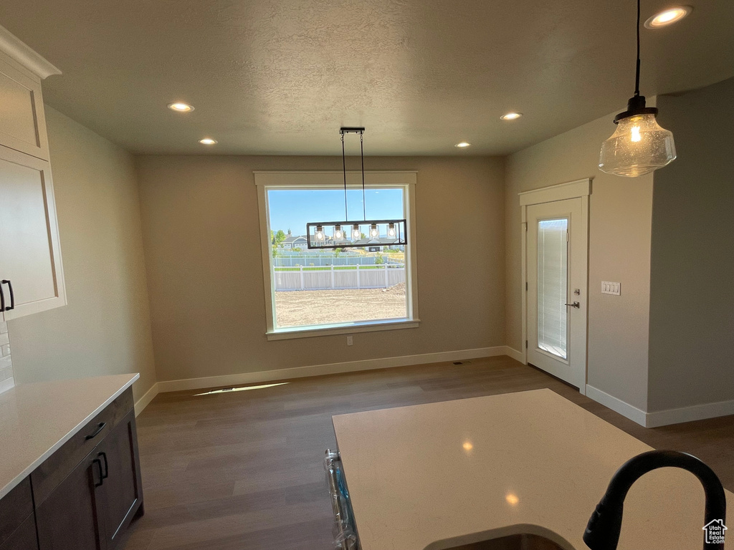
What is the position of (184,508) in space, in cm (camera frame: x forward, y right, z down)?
(232, -119, 152)

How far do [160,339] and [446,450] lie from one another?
388 cm

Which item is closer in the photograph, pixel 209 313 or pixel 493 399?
pixel 493 399

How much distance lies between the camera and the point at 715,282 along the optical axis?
301 centimetres

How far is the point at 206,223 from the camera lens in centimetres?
412

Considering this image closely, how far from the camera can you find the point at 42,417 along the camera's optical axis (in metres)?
1.68

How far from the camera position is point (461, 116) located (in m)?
3.06

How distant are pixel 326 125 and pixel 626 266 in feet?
9.63

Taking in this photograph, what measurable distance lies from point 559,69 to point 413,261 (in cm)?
273

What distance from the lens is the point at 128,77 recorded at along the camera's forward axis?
7.11 ft

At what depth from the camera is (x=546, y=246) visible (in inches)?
164

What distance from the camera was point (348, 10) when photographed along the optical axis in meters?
1.61

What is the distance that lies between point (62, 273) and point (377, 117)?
8.22 feet

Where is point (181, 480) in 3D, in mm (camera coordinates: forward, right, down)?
(2592, -1349, 1500)

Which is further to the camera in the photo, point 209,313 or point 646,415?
point 209,313

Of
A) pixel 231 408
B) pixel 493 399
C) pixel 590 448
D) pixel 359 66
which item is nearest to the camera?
pixel 590 448

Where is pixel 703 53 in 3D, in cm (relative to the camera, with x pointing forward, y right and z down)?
(212, 200, -132)

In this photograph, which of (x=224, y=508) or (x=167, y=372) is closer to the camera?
(x=224, y=508)

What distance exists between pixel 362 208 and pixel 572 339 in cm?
286

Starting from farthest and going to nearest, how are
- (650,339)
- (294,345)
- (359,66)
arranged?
1. (294,345)
2. (650,339)
3. (359,66)

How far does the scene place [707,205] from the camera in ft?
9.62

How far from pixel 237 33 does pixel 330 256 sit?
308cm

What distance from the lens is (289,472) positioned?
264 cm
